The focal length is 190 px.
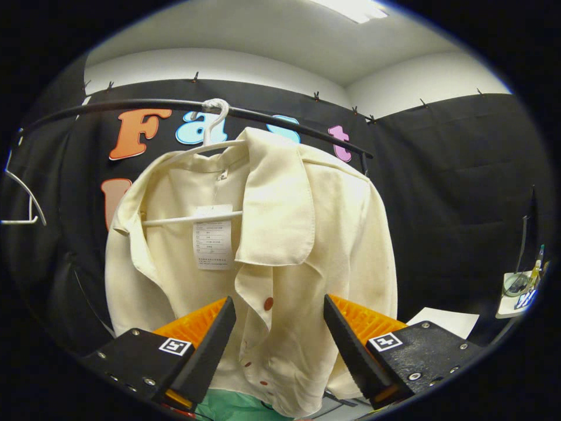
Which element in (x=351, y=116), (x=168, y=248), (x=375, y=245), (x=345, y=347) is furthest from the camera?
(x=351, y=116)

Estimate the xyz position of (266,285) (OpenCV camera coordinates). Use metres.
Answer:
(-0.013, 0.085, 0.176)

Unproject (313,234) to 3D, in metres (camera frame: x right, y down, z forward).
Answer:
(0.031, 0.025, 0.172)

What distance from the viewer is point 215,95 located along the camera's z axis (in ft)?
2.713

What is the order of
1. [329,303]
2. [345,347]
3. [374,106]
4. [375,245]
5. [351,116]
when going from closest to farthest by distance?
[345,347], [329,303], [375,245], [351,116], [374,106]

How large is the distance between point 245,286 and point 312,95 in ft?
5.261

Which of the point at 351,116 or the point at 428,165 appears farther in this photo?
the point at 351,116

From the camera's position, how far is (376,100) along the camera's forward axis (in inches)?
67.63

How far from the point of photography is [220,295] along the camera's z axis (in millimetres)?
237

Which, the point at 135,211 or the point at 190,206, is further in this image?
the point at 190,206

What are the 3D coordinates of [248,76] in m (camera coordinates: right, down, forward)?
(-0.311, -1.548, 1.425)

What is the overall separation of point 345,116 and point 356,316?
1.504 m

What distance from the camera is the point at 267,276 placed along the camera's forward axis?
177 mm

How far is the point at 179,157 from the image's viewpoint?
0.759 ft

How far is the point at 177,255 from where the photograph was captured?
0.791ft

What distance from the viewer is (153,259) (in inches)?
8.63

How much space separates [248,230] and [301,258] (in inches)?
2.31

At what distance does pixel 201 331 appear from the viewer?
89mm

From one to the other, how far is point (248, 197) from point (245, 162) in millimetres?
70

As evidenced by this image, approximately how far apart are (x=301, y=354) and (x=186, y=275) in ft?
0.675

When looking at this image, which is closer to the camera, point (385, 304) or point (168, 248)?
point (385, 304)

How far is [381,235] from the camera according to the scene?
178mm

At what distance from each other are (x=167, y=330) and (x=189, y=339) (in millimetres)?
19
